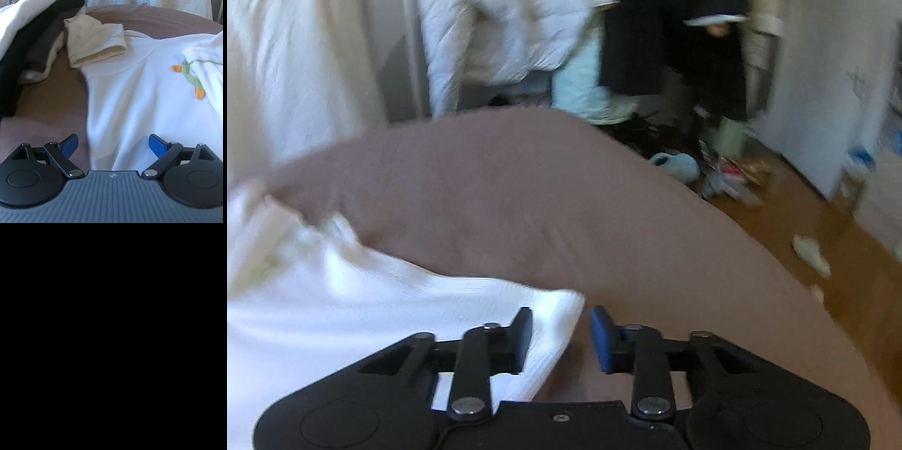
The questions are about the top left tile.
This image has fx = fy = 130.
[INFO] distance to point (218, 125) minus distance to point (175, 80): -1.8 inches
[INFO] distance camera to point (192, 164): 2.5 inches
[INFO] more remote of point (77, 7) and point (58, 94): Point (77, 7)
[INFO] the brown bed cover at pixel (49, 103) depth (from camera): 8.1 inches
